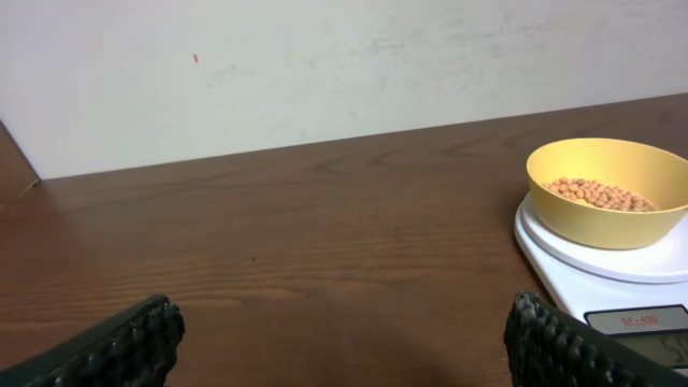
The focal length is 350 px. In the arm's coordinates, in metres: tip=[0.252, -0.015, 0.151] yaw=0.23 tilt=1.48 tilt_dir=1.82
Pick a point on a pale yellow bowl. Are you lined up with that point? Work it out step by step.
Pale yellow bowl: at (631, 166)
Spot straight below the gripper: below the picture
Error right in the picture ≈ 0.248 m
Error up in the picture ≈ 0.219 m
Picture right, in the arm's axes = (cos(yaw), sin(yaw)) = (cos(0.23), sin(0.23)) = (0.974, 0.228)
Picture up, in the arm's axes = (-sin(yaw), cos(yaw)) = (-0.228, 0.974)
Move = error right × picture right + error up × picture up = 0.248 × (0.974, 0.228) + 0.219 × (-0.228, 0.974) = (0.192, 0.270) m
New position = tip + move = (0.252, -0.015) + (0.192, 0.270) = (0.444, 0.255) m
Distance to move = √(0.192² + 0.270²) = 0.331 m
Lined up (within 0.02 m)? 0.331 ≥ 0.02, so no
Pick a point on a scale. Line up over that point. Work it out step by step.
Scale: at (619, 288)
Spot straight below the gripper: below the picture
Error right in the picture ≈ 0.182 m
Error up in the picture ≈ 0.115 m
Picture right, in the arm's axes = (cos(yaw), sin(yaw)) = (cos(0.23), sin(0.23)) = (0.974, 0.228)
Picture up, in the arm's axes = (-sin(yaw), cos(yaw)) = (-0.228, 0.974)
Move = error right × picture right + error up × picture up = 0.182 × (0.974, 0.228) + 0.115 × (-0.228, 0.974) = (0.151, 0.154) m
New position = tip + move = (0.252, -0.015) + (0.151, 0.154) = (0.403, 0.139) m
Distance to move = √(0.151² + 0.154²) = 0.216 m
Lined up already (within 0.02 m)? 0.216 ≥ 0.02, so no
